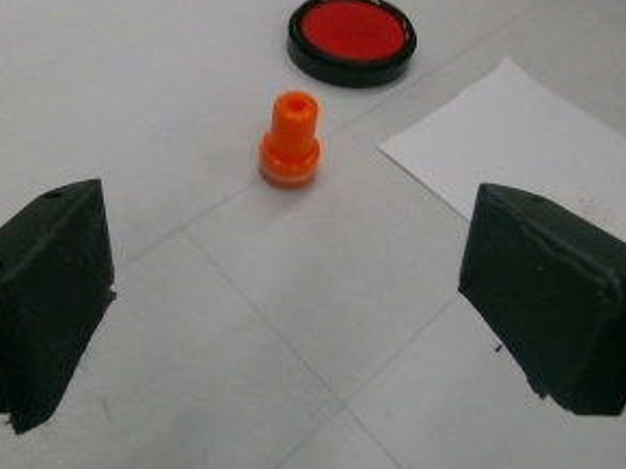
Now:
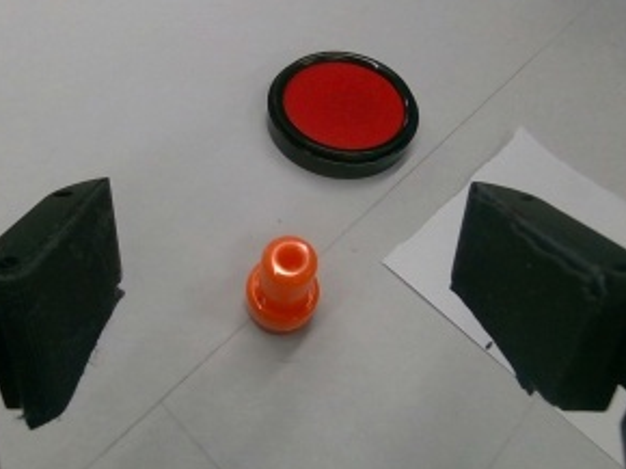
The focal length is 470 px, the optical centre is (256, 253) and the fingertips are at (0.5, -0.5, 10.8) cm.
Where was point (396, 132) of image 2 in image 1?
[397, 50]
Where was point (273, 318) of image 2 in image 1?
[279, 170]
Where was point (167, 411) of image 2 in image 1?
[188, 236]
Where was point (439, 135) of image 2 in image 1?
[435, 62]
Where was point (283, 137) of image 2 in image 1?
[300, 50]
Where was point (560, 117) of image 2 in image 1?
[545, 55]
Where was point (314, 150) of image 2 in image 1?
[326, 60]
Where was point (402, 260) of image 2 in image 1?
[396, 147]
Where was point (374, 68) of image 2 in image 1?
[381, 4]
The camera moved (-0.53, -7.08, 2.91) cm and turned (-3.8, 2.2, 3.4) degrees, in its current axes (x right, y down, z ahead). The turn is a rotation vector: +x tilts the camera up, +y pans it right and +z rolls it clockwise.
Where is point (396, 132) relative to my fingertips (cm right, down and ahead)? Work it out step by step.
In image 1: (397, 50)
Lens distortion: small
Corrected for the turn = (397, 50) rotated by (3.8, -2.2, -3.4) degrees = (368, 6)
Disparity in y = 6 - 132 = -126 px
Pixels from centre = 6 - 253 = -247 px
Depth = (focal length · move down - pixels from centre · move ahead) / disparity = (470 · (-7.08) - (-247) · 2.91) / (-126) = (-3327.6 - (-718.77)) / (-126) = -2608.83 / (-126) = 20.7 cm
Right of the camera = (x - centre x) · depth / focal length = (396 - 256) · 20.7 / 470 = 6.2 cm
Down from the camera = (y - centre y) · depth / focal length = (132 - 253) · 20.7 / 470 = -5.3 cm
From the fingertips = (right, down, depth) - fingertips = (6.2, -5.3, 20.7) - (0.5, -0.5, 10.8) = (5.7, -4.8, 9.9) cm
Between the fingers? no
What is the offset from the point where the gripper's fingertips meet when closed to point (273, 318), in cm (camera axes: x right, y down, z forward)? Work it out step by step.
In image 1: (279, 170)
Lens distortion: small
Corrected for the turn = (279, 170) rotated by (3.8, -2.2, -3.4) degrees = (255, 137)
Disparity in y = 137 - 318 = -181 px
Pixels from centre = 137 - 253 = -116 px
Depth = (focal length · move down - pixels from centre · move ahead) / disparity = (470 · (-7.08) - (-116) · 2.91) / (-181) = (-3327.6 - (-337.56)) / (-181) = -2990.04 / (-181) = 16.5 cm
Right of the camera = (x - centre x) · depth / focal length = (273 - 256) · 16.5 / 470 = 0.6 cm
Down from the camera = (y - centre y) · depth / focal length = (318 - 253) · 16.5 / 470 = 2.3 cm
From the fingertips = (right, down, depth) - fingertips = (0.6, 2.3, 16.5) - (0.5, -0.5, 10.8) = (0.1, 2.8, 5.7) cm
Between the fingers? no
